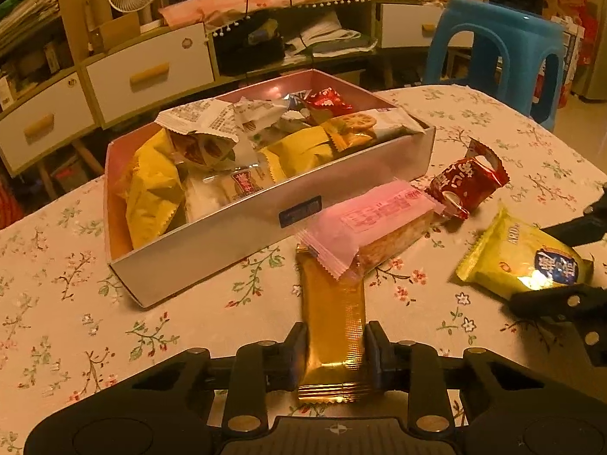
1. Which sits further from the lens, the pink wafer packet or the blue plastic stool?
blue plastic stool
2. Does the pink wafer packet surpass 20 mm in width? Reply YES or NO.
YES.
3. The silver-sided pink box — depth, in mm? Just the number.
181
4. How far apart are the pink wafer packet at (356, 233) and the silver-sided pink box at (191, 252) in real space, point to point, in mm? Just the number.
100
